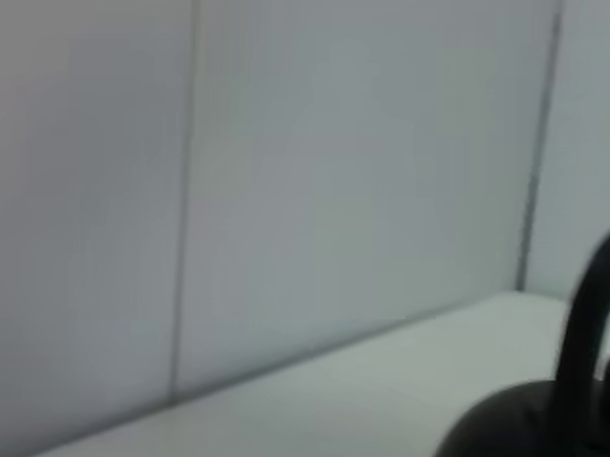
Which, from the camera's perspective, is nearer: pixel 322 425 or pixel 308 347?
pixel 322 425

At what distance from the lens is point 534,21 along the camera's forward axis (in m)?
0.899

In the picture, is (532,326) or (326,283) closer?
(326,283)

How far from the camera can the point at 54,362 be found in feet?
1.865

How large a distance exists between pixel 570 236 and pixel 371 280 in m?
0.233

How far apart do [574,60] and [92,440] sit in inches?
20.89

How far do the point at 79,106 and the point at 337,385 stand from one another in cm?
24.3

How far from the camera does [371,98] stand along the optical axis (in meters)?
0.744

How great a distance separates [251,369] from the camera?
2.288 feet

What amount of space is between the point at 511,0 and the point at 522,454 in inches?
21.27

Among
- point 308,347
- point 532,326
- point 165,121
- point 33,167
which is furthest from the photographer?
point 532,326

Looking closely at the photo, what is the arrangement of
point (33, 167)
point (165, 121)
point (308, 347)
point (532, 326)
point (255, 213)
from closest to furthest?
point (33, 167)
point (165, 121)
point (255, 213)
point (308, 347)
point (532, 326)

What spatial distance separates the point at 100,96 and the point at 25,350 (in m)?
0.126

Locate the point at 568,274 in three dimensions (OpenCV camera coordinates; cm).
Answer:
(21.5, 3.8, 95.0)

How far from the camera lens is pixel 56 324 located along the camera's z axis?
0.564 m

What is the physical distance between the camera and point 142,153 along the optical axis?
1.932 ft

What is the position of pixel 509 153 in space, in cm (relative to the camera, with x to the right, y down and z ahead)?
(15.9, -5.8, 91.2)

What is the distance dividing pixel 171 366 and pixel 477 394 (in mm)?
187

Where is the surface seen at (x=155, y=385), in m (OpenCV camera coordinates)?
(-0.081, 0.086, 0.632)

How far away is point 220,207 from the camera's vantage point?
0.645 metres

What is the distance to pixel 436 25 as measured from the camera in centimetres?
78.8

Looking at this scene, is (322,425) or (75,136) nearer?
(75,136)

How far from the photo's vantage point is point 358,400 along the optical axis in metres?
0.669
